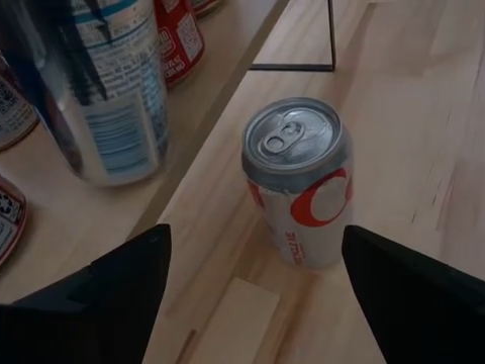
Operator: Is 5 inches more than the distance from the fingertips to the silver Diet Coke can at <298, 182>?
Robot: yep
